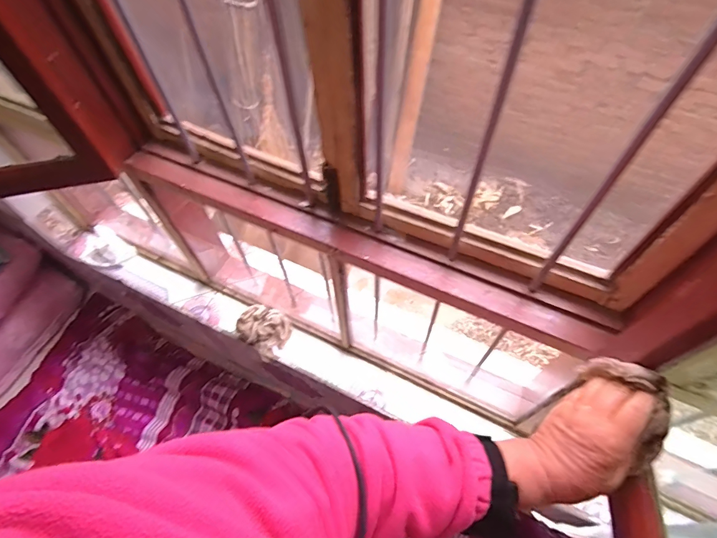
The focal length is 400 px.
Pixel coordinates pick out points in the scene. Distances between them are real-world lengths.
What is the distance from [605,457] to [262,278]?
883 millimetres

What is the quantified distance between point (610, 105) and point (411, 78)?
1.170 metres

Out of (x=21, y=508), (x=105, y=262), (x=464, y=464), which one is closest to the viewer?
(x=21, y=508)

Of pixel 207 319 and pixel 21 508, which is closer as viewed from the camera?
pixel 21 508

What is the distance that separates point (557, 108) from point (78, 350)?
9.070 feet

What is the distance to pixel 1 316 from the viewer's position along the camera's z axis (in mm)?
1316

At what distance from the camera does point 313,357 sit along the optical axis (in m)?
1.007

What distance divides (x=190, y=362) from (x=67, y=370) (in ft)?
1.472

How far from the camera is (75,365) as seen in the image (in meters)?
1.406

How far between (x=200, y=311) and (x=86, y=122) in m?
0.566

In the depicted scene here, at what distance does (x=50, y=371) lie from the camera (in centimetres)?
143.6

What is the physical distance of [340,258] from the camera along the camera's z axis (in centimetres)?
62.5

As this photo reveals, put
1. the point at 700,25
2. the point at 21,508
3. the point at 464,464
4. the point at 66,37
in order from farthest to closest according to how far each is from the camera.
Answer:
the point at 700,25, the point at 66,37, the point at 464,464, the point at 21,508

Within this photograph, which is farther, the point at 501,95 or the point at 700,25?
the point at 700,25

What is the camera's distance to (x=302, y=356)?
1.009m

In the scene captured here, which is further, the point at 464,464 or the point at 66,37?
the point at 66,37

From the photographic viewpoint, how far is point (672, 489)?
0.800 m

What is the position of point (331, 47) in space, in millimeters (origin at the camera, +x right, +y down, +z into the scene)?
(-28, -225, 404)

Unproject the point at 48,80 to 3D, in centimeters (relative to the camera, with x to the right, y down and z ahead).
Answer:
(-43.3, -26.3, 55.5)

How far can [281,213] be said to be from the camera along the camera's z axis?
2.136 ft

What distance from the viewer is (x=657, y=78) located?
2086 millimetres

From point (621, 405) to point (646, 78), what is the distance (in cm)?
243.7

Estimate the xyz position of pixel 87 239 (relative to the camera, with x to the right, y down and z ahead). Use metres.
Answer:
(-0.822, -0.090, 1.207)
